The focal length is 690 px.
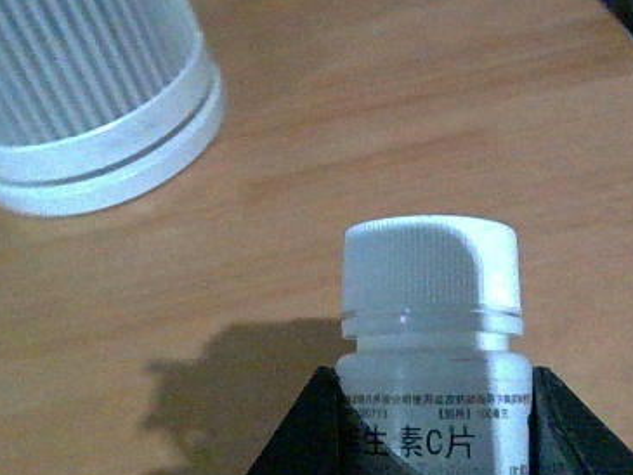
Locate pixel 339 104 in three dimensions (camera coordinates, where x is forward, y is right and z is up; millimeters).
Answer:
(321, 11, 62)

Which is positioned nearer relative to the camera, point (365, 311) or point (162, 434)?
point (365, 311)

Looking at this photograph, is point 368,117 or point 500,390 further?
point 368,117

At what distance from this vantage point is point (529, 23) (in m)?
0.34

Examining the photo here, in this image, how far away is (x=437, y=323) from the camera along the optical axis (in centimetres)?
8.8

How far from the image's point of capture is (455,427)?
3.24 inches

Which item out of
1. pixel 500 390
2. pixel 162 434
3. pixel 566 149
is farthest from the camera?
pixel 566 149

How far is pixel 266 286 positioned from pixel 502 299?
0.565 feet

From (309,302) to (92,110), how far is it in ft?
0.39

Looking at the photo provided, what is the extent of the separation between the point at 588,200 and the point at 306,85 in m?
0.15

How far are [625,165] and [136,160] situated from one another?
7.91 inches

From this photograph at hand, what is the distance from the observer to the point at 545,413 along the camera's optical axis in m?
0.09

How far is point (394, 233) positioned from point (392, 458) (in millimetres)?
29

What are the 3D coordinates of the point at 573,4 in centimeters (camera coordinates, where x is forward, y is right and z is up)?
(34.9, 13.3, 12.2)

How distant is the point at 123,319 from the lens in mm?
258

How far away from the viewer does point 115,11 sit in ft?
0.87

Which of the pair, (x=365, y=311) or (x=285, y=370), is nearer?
(x=365, y=311)

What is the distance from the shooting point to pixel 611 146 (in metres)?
0.27

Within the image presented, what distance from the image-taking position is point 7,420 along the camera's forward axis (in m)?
0.23

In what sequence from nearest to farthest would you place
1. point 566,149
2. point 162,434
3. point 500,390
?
1. point 500,390
2. point 162,434
3. point 566,149

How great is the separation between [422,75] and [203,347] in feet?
0.55

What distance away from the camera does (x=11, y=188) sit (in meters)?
0.30

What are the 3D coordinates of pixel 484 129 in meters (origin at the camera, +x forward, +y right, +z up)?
(0.293, 0.073, 0.047)
